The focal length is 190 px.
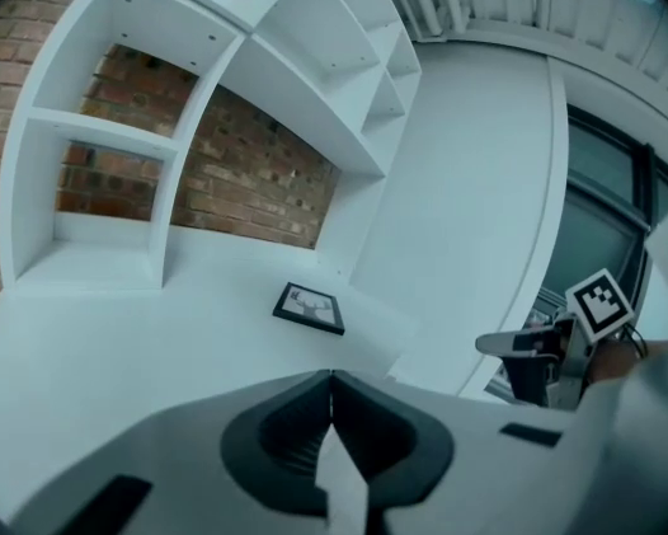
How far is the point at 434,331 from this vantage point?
2.912 feet

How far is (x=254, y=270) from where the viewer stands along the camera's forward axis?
58.5 cm

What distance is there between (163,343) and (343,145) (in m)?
0.73

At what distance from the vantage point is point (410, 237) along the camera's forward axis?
38.30 inches

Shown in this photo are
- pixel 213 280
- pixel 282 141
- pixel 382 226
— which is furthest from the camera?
pixel 382 226

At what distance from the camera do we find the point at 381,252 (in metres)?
1.05

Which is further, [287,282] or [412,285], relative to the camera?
[412,285]

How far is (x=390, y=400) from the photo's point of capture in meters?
0.07

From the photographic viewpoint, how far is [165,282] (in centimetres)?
30.7

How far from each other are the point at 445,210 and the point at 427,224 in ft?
0.39

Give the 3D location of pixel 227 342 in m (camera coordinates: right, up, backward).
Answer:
(-0.152, -0.107, -0.242)

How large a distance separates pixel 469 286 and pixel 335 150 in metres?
0.86

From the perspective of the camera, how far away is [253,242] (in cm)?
66.2

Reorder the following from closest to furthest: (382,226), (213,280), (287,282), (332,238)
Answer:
(213,280) → (287,282) → (332,238) → (382,226)

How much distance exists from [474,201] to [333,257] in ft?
2.52

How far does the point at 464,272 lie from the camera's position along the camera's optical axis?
0.84 meters

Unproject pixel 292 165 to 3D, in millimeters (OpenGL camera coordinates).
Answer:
(-175, 438, -765)

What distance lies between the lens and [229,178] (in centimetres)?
58.4

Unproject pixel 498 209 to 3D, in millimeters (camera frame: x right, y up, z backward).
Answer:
(810, 297, -765)

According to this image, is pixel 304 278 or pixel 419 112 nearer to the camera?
pixel 304 278

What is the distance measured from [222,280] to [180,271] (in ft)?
0.34

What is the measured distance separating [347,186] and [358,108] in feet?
1.24

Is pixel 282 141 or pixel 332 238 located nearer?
pixel 282 141
